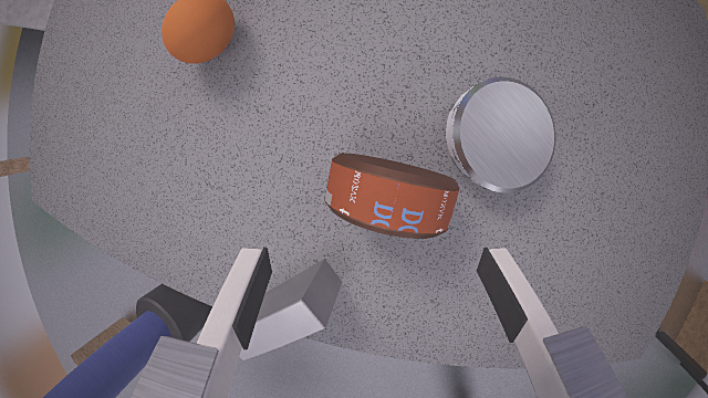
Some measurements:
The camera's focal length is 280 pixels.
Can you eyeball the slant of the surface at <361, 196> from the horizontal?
23°

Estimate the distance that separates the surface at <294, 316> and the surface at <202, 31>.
0.224 metres

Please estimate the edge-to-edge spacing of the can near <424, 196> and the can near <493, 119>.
0.013 metres

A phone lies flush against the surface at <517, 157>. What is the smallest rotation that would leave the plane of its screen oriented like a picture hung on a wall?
90°

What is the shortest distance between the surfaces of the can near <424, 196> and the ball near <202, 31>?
0.139 metres

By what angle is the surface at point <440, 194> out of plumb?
53°

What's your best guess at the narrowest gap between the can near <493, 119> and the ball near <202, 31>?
0.192 metres

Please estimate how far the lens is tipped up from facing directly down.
14°

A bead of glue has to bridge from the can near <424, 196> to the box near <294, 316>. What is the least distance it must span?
0.062 metres

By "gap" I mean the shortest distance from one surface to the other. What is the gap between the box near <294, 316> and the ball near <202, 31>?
0.202 metres

